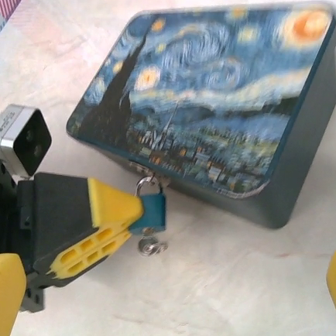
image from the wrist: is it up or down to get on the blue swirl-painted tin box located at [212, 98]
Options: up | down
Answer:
up
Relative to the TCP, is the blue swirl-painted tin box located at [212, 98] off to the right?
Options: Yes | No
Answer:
Yes
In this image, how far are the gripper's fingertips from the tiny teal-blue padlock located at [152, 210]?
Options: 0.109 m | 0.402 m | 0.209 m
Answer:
0.109 m
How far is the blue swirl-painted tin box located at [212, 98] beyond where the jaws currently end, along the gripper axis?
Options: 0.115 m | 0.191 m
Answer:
0.115 m
